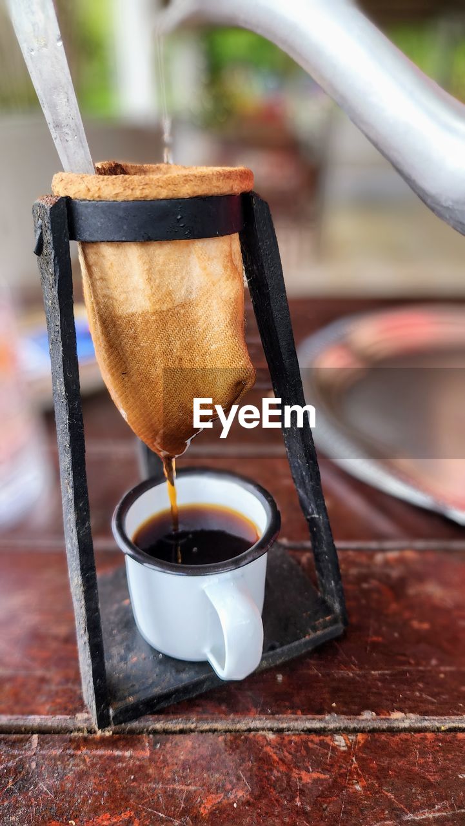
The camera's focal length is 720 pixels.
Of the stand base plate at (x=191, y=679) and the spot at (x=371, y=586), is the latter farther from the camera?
yes
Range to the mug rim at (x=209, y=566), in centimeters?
About 29.5 cm from the camera.
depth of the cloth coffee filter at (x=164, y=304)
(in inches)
The camera is 10.9 in from the cloth coffee filter at (x=164, y=304).
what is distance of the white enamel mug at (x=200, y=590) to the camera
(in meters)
Its depth is about 0.299 m.
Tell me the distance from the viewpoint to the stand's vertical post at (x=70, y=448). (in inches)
Approximately 11.5 in.
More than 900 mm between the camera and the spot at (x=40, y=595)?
no
